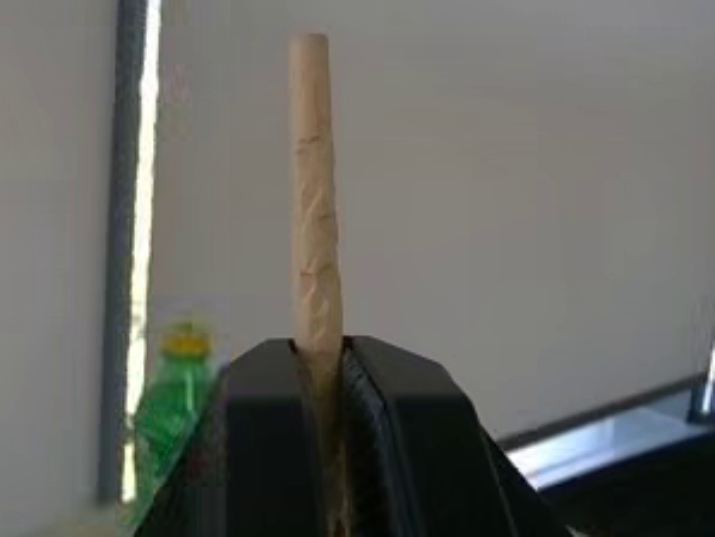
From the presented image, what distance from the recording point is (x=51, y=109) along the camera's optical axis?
0.81 m

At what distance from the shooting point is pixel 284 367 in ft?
0.28

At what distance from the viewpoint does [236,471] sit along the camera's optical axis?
0.225ft

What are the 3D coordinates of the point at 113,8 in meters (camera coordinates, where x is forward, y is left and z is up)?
(0.833, 0.219, 0.234)

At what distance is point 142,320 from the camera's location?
3.052 feet

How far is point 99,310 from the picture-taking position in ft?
2.94

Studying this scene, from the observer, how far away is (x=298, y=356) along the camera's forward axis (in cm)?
9.2

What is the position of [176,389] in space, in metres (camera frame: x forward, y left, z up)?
(0.587, 0.115, -0.077)

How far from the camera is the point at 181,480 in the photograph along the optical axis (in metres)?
0.07

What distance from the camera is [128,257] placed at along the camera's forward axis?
2.969ft

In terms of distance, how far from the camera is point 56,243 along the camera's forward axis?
84.3cm

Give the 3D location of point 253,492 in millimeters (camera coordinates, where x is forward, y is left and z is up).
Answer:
(67, 8, -16)
